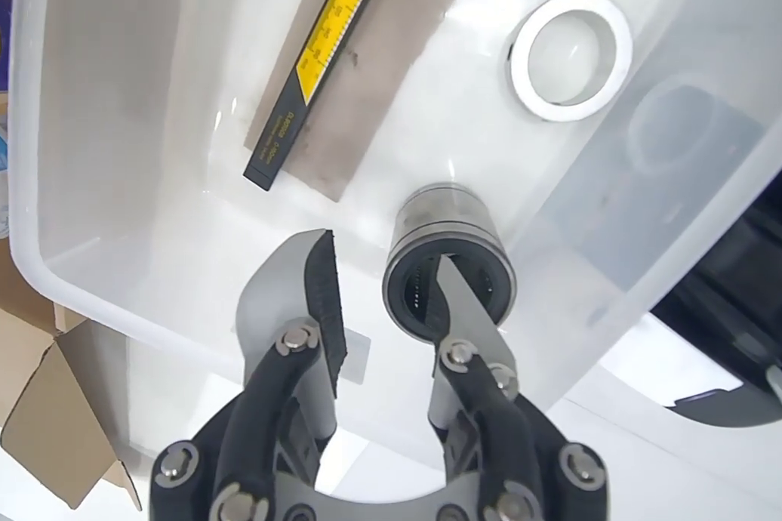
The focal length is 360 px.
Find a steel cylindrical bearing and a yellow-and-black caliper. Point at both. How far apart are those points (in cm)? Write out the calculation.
Steel cylindrical bearing: at (452, 243), depth ≈ 12.7 cm
Yellow-and-black caliper: at (343, 16), depth ≈ 15.4 cm
Offset across the image ≈ 10.9 cm
Depth offset = 15.4 − 12.7 = 2.7 cm
Distance = √(offset across the image² + depth offset²) = √(10.9² + 2.7²) = 11.2 cm
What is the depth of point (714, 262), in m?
0.580
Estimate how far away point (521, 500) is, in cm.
6.1
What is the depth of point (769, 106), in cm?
8.6
